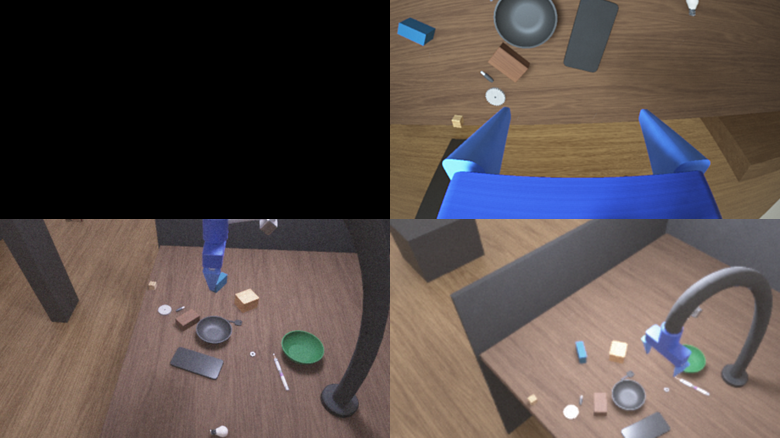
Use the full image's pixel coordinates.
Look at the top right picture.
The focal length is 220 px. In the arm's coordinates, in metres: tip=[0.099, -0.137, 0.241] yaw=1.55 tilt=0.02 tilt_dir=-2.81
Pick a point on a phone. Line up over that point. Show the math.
Phone: pixel (590, 33)
Spot straight below the gripper: (568, 15)
Error right in the image ≈ 0.041 m
Error up in the image ≈ -0.031 m
Image right, in the arm's axes = (cos(yaw), sin(yaw)) = (cos(1.55), sin(1.55)) = (0.021, 1.000)
Image up, in the arm's axes = (-sin(yaw), cos(yaw)) = (-1.000, 0.021)
Move = error right × image right + error up × image up = 0.041 × (0.021, 1.000) + (-0.031) × (-1.000, 0.021) = (0.032, 0.040) m
Target = tip + move = (0.099, -0.137) + (0.032, 0.040) = (0.131, -0.097) m
Distance to move = √(0.032² + 0.040²) = 0.051 m
Already lined up (within 0.02 m)? 0.051 ≥ 0.02, so no
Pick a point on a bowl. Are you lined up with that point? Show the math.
Bowl: pixel (525, 18)
Spot straight below the gripper: (568, 15)
Error right in the image ≈ -0.081 m
Error up in the image ≈ -0.004 m
Image right, in the arm's axes = (cos(yaw), sin(yaw)) = (cos(1.55), sin(1.55)) = (0.021, 1.000)
Image up, in the arm's axes = (-sin(yaw), cos(yaw)) = (-1.000, 0.021)
Move = error right × image right + error up × image up = -0.081 × (0.021, 1.000) + (-0.004) × (-1.000, 0.021) = (0.002, -0.081) m
Target = tip + move = (0.099, -0.137) + (0.002, -0.081) = (0.101, -0.218) m
Distance to move = √(0.002² + (-0.081)²) = 0.081 m
Lined up (within 0.02 m)? 0.081 ≥ 0.02, so no
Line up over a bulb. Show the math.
Bulb: pixel (692, 4)
Spot straight below the gripper: (568, 15)
Error right in the image ≈ 0.232 m
Error up in the image ≈ 0.052 m
Image right, in the arm's axes = (cos(yaw), sin(yaw)) = (cos(1.55), sin(1.55)) = (0.021, 1.000)
Image up, in the arm's axes = (-sin(yaw), cos(yaw)) = (-1.000, 0.021)
Move = error right × image right + error up × image up = 0.232 × (0.021, 1.000) + 0.052 × (-1.000, 0.021) = (-0.047, 0.233) m
Target = tip + move = (0.099, -0.137) + (-0.047, 0.233) = (0.052, 0.096) m
Distance to move = √((-0.047)² + 0.233²) = 0.238 m
Already lined up (within 0.02 m)? 0.238 ≥ 0.02, so no
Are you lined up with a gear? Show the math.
Gear: pixel (496, 96)
Spot straight below the gripper: (568, 15)
Error right in the image ≈ -0.158 m
Error up in the image ≈ -0.177 m
Image right, in the arm's axes = (cos(yaw), sin(yaw)) = (cos(1.55), sin(1.55)) = (0.021, 1.000)
Image up, in the arm's axes = (-sin(yaw), cos(yaw)) = (-1.000, 0.021)
Move = error right × image right + error up × image up = -0.158 × (0.021, 1.000) + (-0.177) × (-1.000, 0.021) = (0.174, -0.162) m
Target = tip + move = (0.099, -0.137) + (0.174, -0.162) = (0.273, -0.299) m
Distance to move = √(0.174² + (-0.162)²) = 0.238 m
Lined up (within 0.02 m)? 0.238 ≥ 0.02, so no
